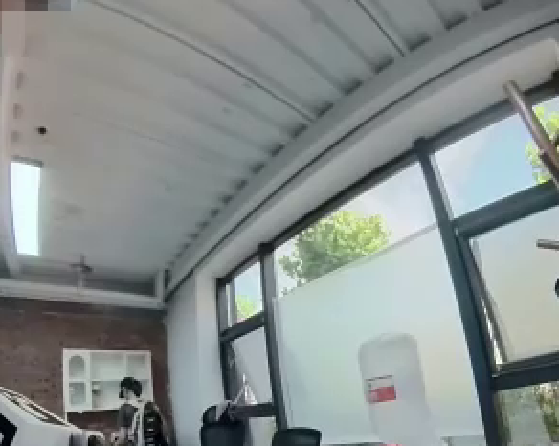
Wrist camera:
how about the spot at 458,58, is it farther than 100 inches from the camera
no
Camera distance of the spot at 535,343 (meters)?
about 0.956 meters
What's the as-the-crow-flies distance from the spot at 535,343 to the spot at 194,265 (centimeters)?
about 315.8 centimeters
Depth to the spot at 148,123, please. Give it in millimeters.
about 2030 millimeters
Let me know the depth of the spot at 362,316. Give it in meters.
about 1.713 meters
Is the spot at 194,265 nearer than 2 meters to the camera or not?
no
